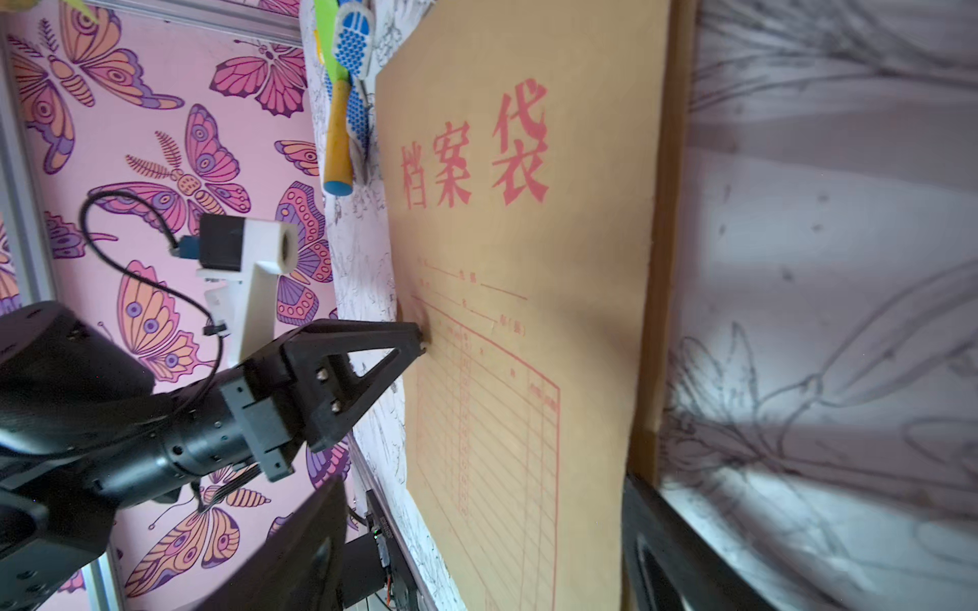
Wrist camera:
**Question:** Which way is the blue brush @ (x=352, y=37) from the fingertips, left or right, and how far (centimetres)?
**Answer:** Left: 10.2 cm.

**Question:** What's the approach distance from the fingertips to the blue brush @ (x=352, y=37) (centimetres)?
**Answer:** 25.9 cm.

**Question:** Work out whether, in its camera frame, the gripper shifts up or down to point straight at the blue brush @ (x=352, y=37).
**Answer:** Up.

